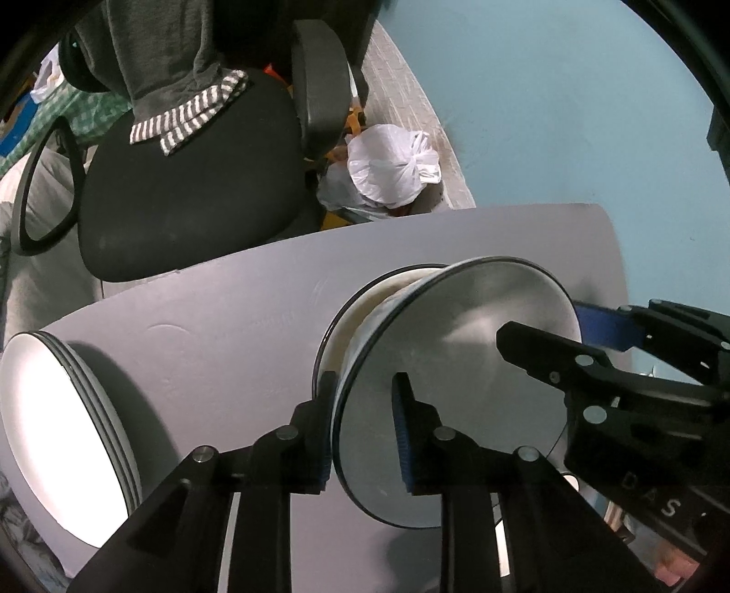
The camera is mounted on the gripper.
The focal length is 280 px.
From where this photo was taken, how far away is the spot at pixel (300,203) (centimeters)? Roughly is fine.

40

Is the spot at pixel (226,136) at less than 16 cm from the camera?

No

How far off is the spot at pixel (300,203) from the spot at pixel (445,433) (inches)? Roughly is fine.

16

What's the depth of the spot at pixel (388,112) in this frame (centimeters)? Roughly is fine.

68

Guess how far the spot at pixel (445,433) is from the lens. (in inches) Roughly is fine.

3

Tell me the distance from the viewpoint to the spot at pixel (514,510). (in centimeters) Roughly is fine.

5

